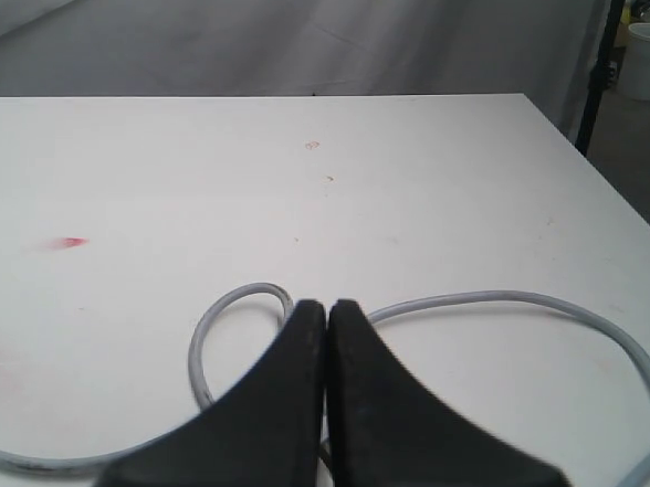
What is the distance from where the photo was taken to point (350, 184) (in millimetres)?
504

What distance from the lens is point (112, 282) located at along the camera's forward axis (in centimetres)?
38.9

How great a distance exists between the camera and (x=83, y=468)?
27.8 centimetres

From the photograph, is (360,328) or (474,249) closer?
(360,328)

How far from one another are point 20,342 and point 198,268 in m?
0.120

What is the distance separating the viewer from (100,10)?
0.836 meters

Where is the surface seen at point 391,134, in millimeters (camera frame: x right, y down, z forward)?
(73, -120, 591)

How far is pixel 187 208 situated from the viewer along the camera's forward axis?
1.523 feet

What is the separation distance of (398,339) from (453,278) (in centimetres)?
7.7

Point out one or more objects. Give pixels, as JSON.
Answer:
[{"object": "cord", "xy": [199, 341]}]

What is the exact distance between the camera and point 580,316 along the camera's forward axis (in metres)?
0.374

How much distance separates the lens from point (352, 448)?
0.065 metres

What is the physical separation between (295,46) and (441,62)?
255 millimetres

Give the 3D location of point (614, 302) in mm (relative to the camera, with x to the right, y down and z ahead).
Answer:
(203, 41, 391)

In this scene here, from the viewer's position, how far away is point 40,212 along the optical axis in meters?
0.452

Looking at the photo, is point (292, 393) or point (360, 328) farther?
point (360, 328)

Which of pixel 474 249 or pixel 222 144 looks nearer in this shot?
pixel 474 249

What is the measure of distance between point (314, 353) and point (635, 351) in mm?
329
